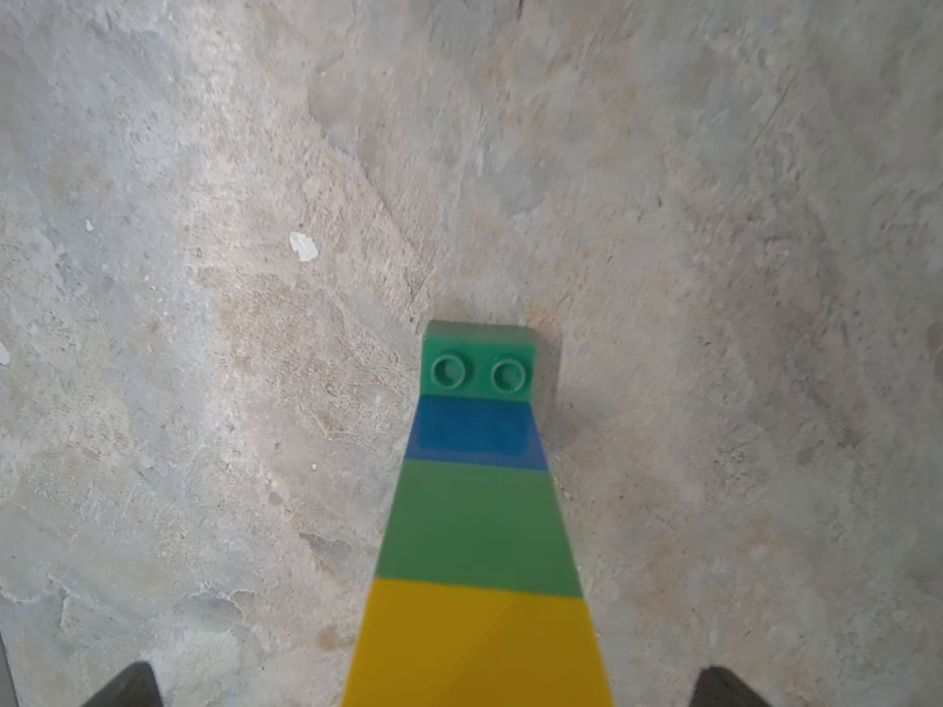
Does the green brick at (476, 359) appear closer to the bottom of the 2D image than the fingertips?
no
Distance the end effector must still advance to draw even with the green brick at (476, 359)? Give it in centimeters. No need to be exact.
about 8 centimeters
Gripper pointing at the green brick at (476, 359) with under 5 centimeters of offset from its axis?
yes
